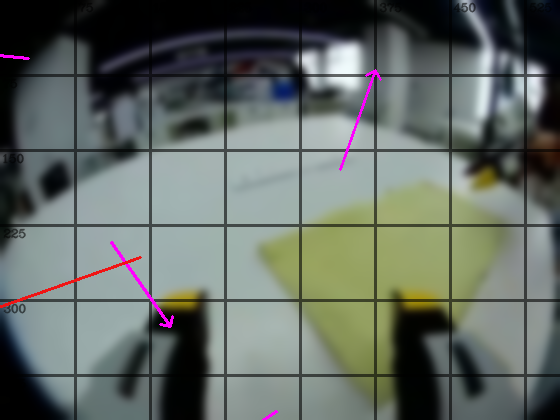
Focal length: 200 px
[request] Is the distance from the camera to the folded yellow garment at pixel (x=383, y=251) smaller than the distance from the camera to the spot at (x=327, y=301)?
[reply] No
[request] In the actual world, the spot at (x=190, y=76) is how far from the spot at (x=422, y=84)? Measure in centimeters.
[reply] 621 centimetres
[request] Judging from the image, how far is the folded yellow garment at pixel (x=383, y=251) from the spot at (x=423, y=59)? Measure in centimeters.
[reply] 510 centimetres
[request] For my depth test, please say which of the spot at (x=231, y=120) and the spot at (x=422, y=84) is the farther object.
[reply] The spot at (x=422, y=84)
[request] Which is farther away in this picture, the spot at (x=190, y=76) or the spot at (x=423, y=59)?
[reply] The spot at (x=190, y=76)
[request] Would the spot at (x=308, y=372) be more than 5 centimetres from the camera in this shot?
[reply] Yes
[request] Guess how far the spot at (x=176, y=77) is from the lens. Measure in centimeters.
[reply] 448 centimetres
